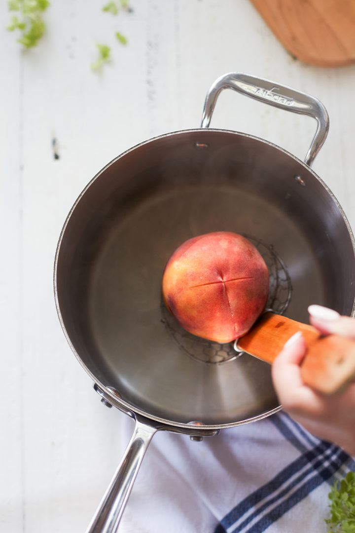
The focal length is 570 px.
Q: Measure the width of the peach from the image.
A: 7.2 cm
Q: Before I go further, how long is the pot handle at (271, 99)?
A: 8.2 cm
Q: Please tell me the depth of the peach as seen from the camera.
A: 37.8 cm
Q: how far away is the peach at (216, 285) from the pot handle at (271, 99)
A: 13.2 cm
